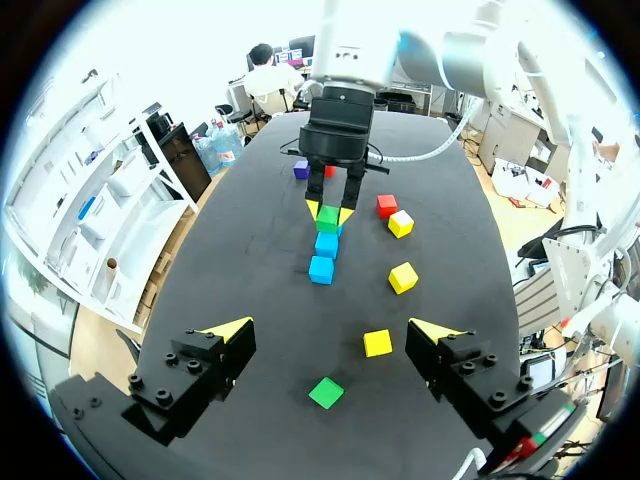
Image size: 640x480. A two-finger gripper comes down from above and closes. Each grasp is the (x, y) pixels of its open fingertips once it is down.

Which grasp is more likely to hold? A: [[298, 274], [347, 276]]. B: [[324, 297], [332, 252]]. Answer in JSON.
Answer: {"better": "A", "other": "blocked"}

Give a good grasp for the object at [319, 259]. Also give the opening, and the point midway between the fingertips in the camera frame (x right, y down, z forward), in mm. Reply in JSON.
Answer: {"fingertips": [[306, 271], [340, 275]], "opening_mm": 53, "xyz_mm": [-10, 44, 322]}

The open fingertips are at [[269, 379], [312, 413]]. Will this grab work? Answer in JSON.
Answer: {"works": false, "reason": "misses"}

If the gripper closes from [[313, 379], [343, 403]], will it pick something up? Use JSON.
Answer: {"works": true}

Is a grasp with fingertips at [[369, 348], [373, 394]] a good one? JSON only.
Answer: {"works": false, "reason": "finger_hits_object"}

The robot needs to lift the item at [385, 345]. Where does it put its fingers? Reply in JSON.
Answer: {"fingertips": [[356, 347], [394, 342]]}

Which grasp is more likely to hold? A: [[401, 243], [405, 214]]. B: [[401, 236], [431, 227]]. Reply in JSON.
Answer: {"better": "A", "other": "finger_hits_object"}

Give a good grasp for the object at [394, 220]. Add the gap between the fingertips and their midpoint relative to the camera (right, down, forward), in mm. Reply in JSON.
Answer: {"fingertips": [[384, 232], [415, 223]], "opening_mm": 63, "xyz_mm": [124, -29, 354]}

